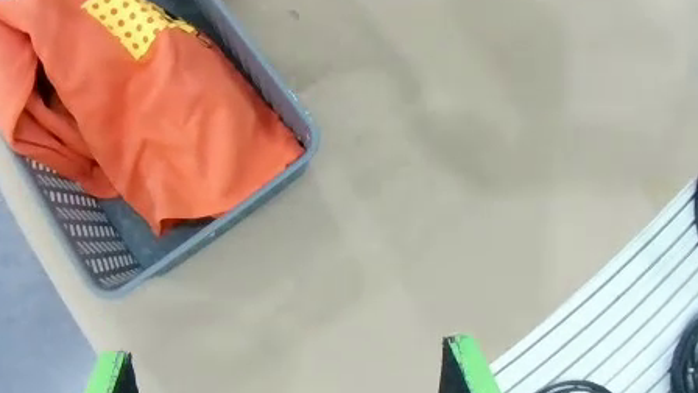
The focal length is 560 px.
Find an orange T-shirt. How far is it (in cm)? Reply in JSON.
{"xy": [133, 106], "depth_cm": 48.8}
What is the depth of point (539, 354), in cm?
64.9
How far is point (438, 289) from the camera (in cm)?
53.5
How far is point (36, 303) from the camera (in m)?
1.439
